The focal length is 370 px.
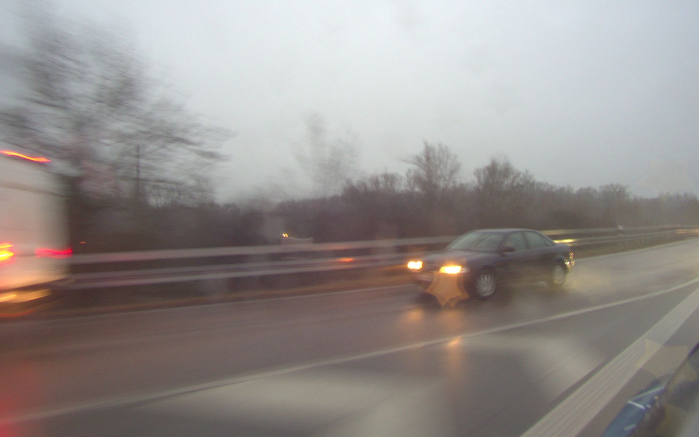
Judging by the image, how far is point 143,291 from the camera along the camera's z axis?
11774 mm

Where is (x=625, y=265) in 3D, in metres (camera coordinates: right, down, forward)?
(9.14, 1.49, 12.68)

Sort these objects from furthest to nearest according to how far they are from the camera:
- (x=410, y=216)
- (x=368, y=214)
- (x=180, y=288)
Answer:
(x=410, y=216), (x=368, y=214), (x=180, y=288)

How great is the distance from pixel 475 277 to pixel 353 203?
8395 mm

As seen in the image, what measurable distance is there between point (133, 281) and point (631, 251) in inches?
817

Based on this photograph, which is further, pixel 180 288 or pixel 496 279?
pixel 180 288

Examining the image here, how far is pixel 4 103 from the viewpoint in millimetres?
11195

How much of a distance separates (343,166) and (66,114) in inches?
500

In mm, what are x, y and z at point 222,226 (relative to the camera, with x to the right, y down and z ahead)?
(-4377, 254, 12749)

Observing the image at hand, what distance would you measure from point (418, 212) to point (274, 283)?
7761 millimetres

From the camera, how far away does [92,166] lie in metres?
15.8

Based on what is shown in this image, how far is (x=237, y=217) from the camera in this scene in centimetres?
1428

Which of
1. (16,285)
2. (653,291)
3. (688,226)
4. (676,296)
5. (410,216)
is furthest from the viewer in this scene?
(688,226)

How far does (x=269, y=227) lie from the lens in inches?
521

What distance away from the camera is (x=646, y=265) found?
41.8 feet

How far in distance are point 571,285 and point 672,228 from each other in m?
31.8

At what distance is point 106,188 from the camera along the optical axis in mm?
16563

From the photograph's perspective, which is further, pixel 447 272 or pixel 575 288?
pixel 575 288

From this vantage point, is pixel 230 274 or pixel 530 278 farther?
pixel 230 274

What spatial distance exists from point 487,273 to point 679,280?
232 inches

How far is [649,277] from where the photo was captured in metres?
10.1

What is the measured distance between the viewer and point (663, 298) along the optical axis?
730 centimetres

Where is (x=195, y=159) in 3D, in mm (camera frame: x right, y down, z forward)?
(-6354, -2326, 15237)
